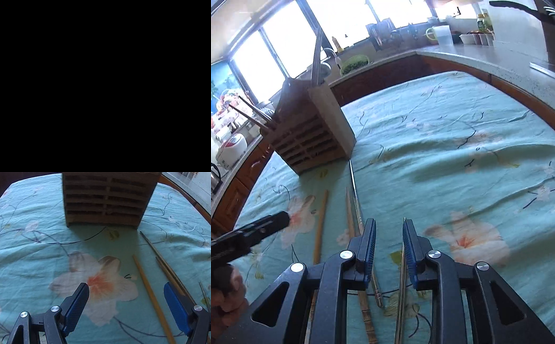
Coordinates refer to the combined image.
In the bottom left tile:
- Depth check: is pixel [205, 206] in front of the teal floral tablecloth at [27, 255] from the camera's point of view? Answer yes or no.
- no
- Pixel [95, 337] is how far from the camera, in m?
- 0.118m
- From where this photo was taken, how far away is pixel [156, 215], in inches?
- 10.9in
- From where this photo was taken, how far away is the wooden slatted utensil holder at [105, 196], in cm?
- 17.1cm
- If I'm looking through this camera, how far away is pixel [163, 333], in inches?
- 4.8in
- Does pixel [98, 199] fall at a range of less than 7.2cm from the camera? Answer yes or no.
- no
